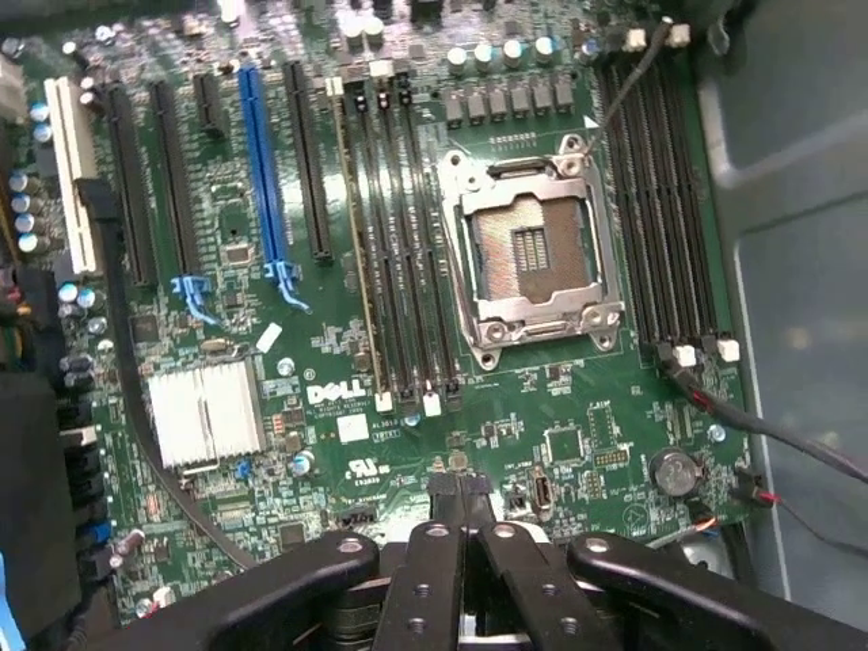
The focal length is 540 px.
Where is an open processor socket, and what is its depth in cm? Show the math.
Location: (530, 250)
Edges: (516, 159), (545, 339)
Size in the image = √((545 - 516)² + (339 - 159)²) = 182 px
Real size ≈ 8.4 cm
Distance = focal length × real size / size in the image = 540 × 8.4 / 182 = 24.9 cm
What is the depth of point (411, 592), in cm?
8.4
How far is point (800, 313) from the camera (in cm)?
21.2
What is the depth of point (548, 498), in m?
0.24
